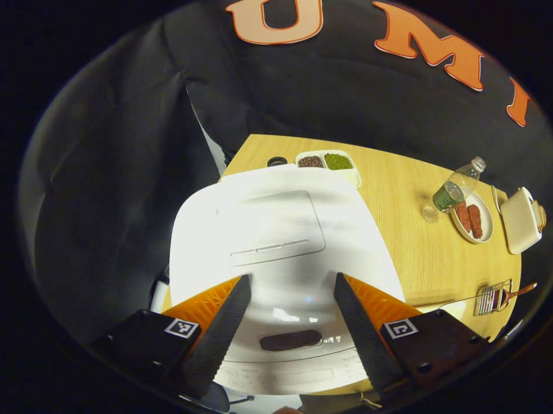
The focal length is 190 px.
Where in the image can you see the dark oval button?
(290, 340)

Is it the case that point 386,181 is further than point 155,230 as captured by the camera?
No

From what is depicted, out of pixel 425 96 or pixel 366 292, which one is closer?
pixel 366 292

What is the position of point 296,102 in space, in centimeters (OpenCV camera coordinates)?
(6.3, -41.9, 55.0)

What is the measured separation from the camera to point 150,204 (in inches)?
26.58

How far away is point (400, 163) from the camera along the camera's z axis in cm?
45.4

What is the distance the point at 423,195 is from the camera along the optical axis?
14.97 inches

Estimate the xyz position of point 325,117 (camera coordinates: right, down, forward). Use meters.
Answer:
(0.164, -0.358, 0.554)

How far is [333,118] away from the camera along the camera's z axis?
0.542 meters

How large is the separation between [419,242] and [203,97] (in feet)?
3.280

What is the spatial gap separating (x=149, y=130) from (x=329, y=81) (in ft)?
2.207

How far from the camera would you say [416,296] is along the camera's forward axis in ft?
0.794

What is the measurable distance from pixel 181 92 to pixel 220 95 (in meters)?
0.190

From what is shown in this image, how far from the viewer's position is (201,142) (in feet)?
2.931

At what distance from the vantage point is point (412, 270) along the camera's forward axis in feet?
0.908

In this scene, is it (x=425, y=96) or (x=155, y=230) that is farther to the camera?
(x=155, y=230)

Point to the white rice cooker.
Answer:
(275, 241)

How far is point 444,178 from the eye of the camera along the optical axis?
1.326 ft

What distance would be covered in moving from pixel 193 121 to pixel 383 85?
82.9cm
